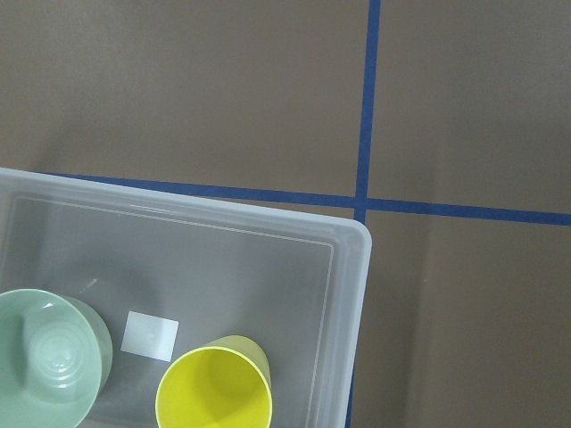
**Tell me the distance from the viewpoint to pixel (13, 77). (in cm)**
37.8 centimetres

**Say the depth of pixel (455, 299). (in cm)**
34.8 centimetres

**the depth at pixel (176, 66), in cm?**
37.2 centimetres

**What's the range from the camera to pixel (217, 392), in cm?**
33.7 centimetres

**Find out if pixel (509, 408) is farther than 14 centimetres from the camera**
Yep

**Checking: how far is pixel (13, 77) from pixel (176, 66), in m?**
0.151 metres

